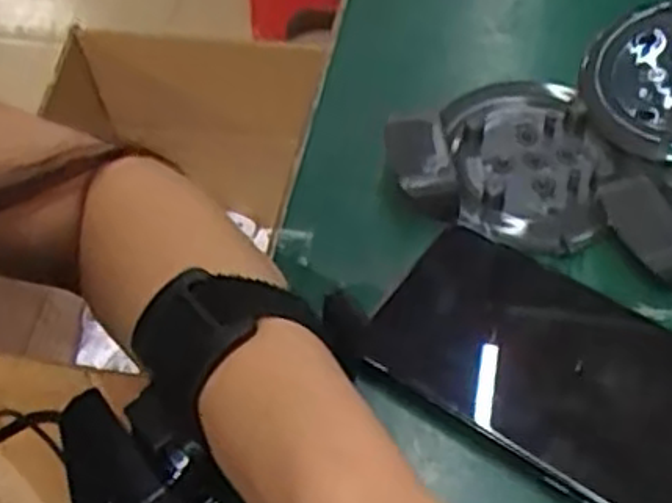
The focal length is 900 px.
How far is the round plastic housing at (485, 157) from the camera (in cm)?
36.4
